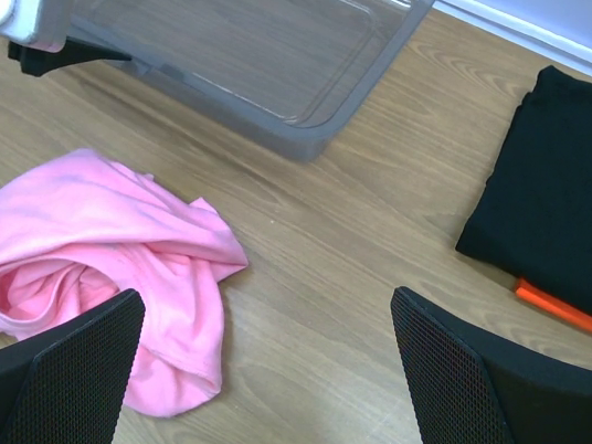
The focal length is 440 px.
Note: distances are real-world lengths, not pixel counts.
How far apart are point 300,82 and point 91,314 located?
0.396 metres

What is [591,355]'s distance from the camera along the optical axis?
1.155ft

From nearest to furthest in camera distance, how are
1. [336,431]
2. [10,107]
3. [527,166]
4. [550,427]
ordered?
[550,427]
[336,431]
[527,166]
[10,107]

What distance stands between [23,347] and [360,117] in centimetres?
40.1

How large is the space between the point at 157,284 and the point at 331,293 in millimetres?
144

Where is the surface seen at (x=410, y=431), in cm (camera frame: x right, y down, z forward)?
(8.7, 16.0, 32.7)

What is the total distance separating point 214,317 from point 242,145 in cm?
18.2

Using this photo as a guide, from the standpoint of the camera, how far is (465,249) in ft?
1.218

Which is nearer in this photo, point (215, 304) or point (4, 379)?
point (4, 379)

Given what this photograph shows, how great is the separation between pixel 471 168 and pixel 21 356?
0.413m

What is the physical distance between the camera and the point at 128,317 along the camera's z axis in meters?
0.134

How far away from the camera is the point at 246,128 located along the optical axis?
0.442 meters

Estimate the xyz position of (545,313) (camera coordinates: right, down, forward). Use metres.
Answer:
(0.208, 0.076, 0.366)

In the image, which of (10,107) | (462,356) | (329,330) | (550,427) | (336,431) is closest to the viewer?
(550,427)

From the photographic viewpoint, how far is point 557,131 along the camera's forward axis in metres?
0.406

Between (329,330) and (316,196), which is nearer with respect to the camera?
(329,330)

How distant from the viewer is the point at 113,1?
51.8 cm

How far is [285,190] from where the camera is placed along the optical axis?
41.3 cm

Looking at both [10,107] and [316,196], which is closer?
[316,196]

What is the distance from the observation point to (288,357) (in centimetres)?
34.9

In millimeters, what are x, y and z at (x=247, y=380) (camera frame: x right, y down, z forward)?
(-38, 126, 341)

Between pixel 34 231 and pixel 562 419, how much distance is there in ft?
1.054

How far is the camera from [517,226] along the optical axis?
0.359 metres
